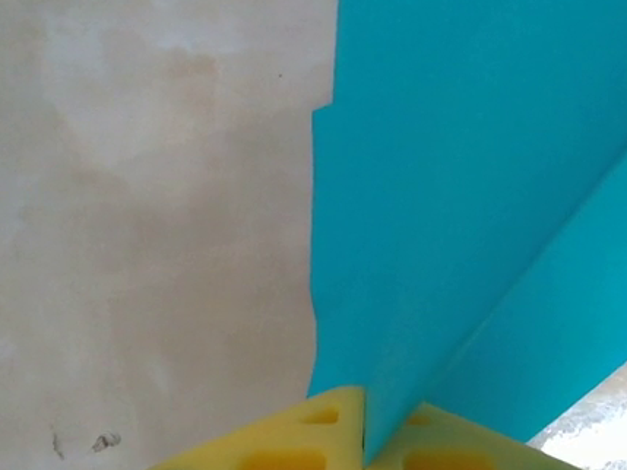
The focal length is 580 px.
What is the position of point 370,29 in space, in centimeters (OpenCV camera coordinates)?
(1.1, -3.8, 10.5)

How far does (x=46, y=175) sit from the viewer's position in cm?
11.6

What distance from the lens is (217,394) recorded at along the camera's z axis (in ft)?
0.371

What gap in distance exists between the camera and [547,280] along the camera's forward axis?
0.336 feet

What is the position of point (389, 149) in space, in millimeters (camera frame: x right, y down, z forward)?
(14, -16, 106)

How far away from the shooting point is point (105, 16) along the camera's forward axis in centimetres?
11.2

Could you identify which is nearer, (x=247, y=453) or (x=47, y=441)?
(x=247, y=453)

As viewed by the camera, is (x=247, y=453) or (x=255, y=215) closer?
(x=247, y=453)

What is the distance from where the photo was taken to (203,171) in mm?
111

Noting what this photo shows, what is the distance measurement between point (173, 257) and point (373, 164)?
0.042 m

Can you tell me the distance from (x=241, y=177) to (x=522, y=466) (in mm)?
69

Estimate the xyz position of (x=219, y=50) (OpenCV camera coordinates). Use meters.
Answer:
(-0.018, -0.035, 0.110)

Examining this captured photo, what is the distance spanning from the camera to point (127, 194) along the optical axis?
11.4cm

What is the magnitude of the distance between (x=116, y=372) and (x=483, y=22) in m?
0.096

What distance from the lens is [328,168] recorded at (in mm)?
108

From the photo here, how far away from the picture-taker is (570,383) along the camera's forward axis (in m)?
0.103

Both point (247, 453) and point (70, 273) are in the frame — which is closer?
point (247, 453)

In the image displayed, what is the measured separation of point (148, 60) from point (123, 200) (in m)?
0.027

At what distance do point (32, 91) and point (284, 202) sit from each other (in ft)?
0.178

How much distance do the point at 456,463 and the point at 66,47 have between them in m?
0.102

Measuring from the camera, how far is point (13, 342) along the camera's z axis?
118 millimetres
